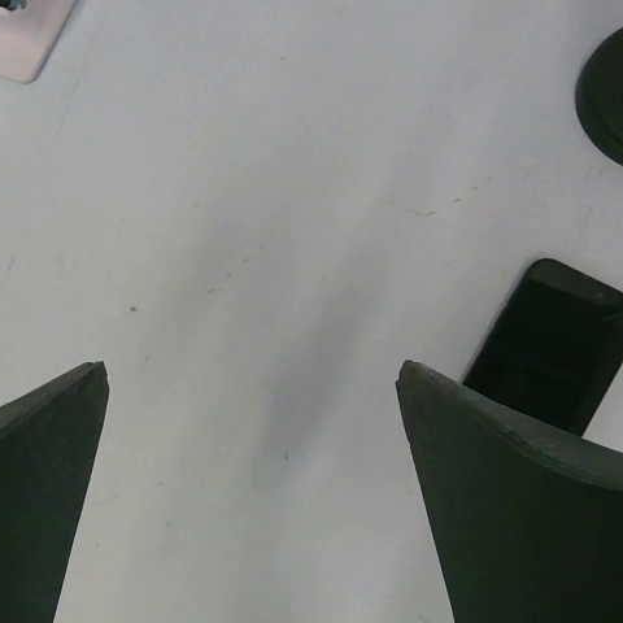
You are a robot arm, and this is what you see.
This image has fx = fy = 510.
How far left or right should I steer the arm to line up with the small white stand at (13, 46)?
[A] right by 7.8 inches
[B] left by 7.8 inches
B
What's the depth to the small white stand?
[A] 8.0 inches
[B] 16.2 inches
B
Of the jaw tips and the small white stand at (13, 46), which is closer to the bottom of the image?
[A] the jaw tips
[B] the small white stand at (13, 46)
A
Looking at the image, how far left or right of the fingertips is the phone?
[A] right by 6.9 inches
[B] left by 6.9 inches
A
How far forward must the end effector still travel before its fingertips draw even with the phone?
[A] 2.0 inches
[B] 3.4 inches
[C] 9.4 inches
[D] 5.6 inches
B
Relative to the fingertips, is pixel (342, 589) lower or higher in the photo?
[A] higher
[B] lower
B
